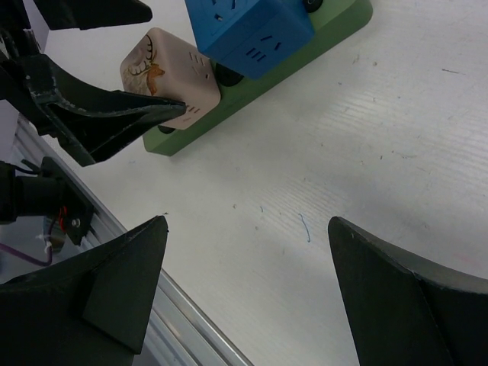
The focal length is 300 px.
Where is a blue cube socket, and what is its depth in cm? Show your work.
Position in the image: (248, 36)
Edge pixels: (196, 39), (310, 39)
Size in the image = 310 − 196 = 114 px
Physical size ≈ 7.9 cm
Distance from the camera = focal length × physical size / size in the image = 300 × 7.9 / 114 = 20.8 cm
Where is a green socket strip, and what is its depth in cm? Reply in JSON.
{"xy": [339, 18], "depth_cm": 20.6}
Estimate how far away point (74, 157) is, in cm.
19.9
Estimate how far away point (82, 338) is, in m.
0.08
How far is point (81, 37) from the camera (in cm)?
50.0
